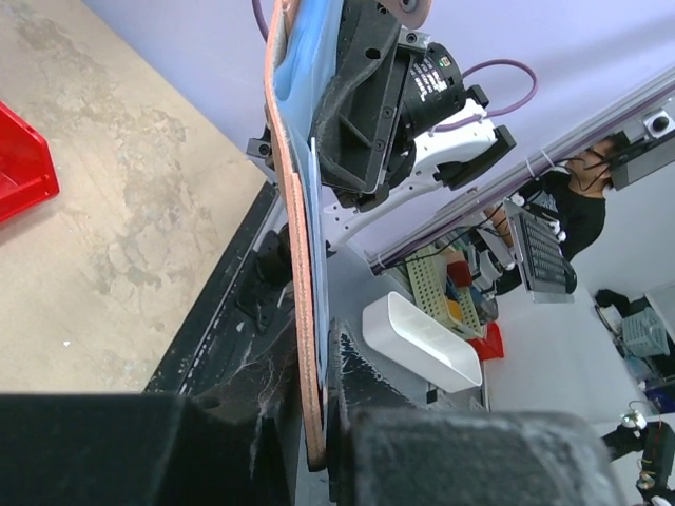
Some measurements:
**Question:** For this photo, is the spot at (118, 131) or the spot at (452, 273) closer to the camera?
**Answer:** The spot at (118, 131)

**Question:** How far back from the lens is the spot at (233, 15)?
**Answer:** 73.7 centimeters

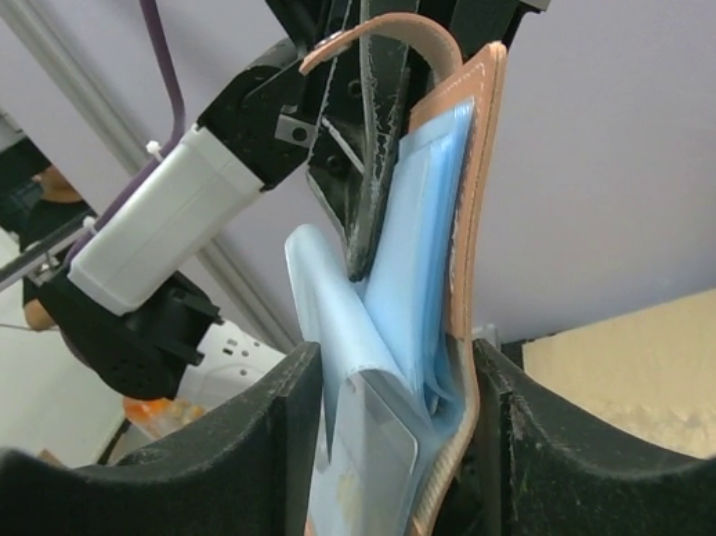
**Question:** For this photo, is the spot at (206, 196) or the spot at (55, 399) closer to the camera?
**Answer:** The spot at (206, 196)

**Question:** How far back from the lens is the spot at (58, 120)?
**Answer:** 91.5 centimeters

